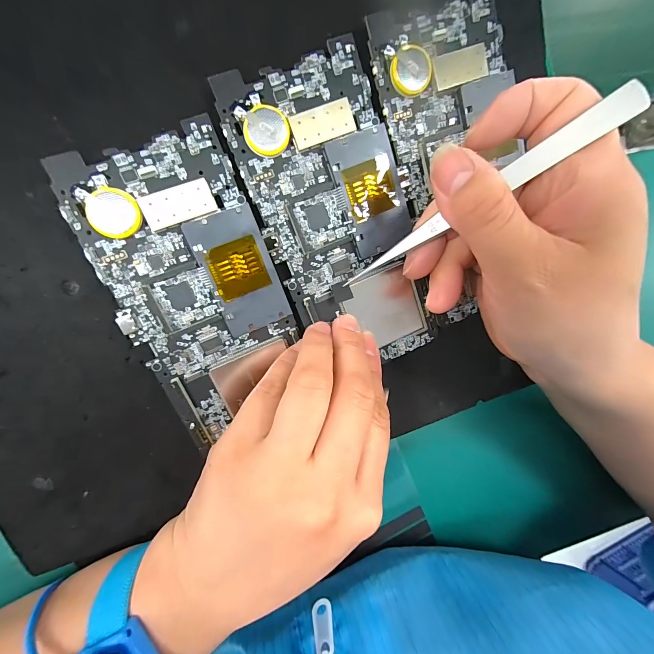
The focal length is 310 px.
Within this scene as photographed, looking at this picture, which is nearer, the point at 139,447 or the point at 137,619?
the point at 137,619

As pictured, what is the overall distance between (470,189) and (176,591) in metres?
0.195

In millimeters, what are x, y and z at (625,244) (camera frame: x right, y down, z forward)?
(102, -28, 107)

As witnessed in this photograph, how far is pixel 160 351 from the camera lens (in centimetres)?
15.0

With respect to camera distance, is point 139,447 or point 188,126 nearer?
point 188,126

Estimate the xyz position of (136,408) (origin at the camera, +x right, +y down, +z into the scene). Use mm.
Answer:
(-98, 42, 160)

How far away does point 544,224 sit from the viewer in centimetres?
12.1

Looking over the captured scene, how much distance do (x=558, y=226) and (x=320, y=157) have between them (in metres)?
0.106

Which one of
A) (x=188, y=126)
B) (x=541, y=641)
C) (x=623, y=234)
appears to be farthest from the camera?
(x=541, y=641)

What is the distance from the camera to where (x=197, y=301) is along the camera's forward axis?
0.151 metres

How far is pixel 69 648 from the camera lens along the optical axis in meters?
0.124

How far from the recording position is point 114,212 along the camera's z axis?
0.131 metres

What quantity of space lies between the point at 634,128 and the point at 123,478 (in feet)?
1.457

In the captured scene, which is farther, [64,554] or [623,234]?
[64,554]

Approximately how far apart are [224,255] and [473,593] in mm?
230

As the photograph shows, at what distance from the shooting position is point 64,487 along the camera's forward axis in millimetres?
159

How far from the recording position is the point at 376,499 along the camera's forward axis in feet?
0.417

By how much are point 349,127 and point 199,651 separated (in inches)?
9.32

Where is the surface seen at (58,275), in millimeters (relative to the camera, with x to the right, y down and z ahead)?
(-122, -23, 142)

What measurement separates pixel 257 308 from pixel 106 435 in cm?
10.1

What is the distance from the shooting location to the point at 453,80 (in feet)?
0.506

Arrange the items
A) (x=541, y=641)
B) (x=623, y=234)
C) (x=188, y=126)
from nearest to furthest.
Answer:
(x=623, y=234) → (x=188, y=126) → (x=541, y=641)

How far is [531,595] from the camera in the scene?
17.0 cm
